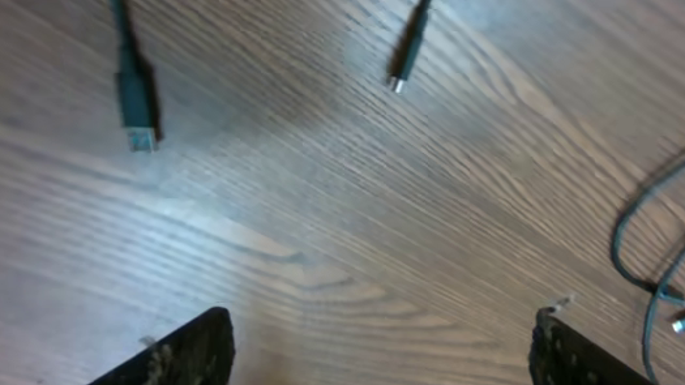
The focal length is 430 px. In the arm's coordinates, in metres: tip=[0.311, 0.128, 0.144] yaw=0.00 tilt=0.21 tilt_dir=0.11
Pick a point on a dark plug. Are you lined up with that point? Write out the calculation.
Dark plug: at (136, 98)
Spot straight below the gripper: (328, 132)
Error right in the image ≈ -0.088 m
Error up in the image ≈ 0.023 m
Image right, in the arm's axes = (cos(yaw), sin(yaw)) = (cos(0.00), sin(0.00)) = (1.000, 0.000)
Image up, in the arm's axes = (-sin(yaw), cos(yaw)) = (0.000, 1.000)
Move = error right · image right + error up · image up = -0.088 · (1.000, 0.000) + 0.023 · (0.000, 1.000) = (-0.088, 0.023) m
New position = tip + move = (0.311, 0.128) + (-0.088, 0.023) = (0.223, 0.151) m
Distance to move = √((-0.088)² + 0.023²) = 0.091 m
Lined up (within 0.02 m)? 0.091 ≥ 0.02, so no
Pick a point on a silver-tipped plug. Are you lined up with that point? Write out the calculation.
Silver-tipped plug: at (407, 60)
Spot straight below the gripper: (328, 132)
Error right in the image ≈ 0.042 m
Error up in the image ≈ 0.037 m
Image right, in the arm's axes = (cos(yaw), sin(yaw)) = (cos(0.00), sin(0.00)) = (1.000, 0.000)
Image up, in the arm's axes = (-sin(yaw), cos(yaw)) = (0.000, 1.000)
Move = error right · image right + error up · image up = 0.042 · (1.000, 0.000) + 0.037 · (0.000, 1.000) = (0.042, 0.037) m
New position = tip + move = (0.311, 0.128) + (0.042, 0.037) = (0.353, 0.165) m
Distance to move = √(0.042² + 0.037²) = 0.056 m
Lined up (within 0.02 m)? 0.056 ≥ 0.02, so no
